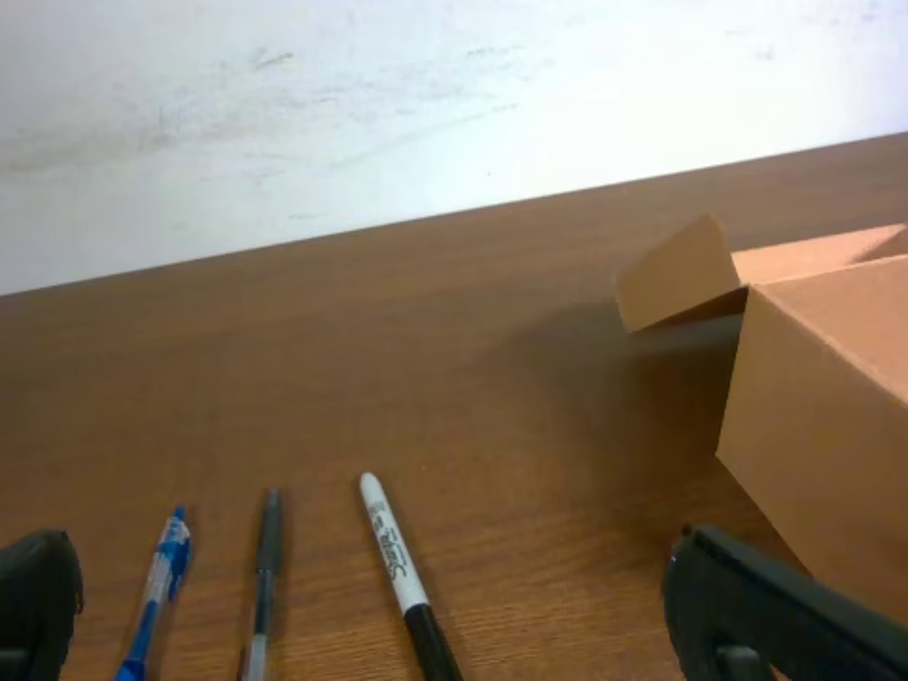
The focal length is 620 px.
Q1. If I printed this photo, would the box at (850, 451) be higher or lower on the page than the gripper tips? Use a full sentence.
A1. In the photo, the box at (850, 451) appears higher than the gripper tips.

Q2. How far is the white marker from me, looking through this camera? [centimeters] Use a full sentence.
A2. Looking through the camera, the white marker is about 29.8 centimeters away.

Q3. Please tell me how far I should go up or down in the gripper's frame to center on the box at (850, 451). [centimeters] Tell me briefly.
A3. It's 6.0 centimeters down.

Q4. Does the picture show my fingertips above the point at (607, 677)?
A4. Yes.

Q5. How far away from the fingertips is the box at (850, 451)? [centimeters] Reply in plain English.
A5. Straight-line range from the fingertips to the box at (850, 451): 21.3 centimeters.

